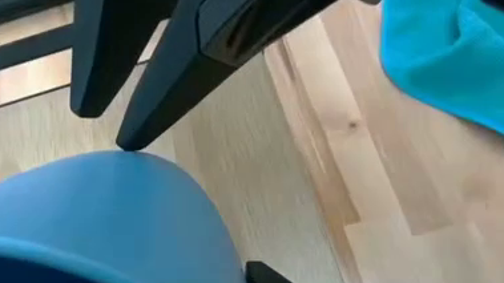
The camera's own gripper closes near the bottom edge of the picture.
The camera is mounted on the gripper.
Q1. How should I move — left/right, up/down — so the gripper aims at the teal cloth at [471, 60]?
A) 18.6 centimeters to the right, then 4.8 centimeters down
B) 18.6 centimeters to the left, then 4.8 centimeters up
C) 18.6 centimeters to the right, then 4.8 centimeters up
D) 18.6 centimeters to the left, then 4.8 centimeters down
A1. C) 18.6 centimeters to the right, then 4.8 centimeters up

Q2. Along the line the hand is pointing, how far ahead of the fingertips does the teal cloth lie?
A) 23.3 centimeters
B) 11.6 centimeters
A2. A) 23.3 centimeters

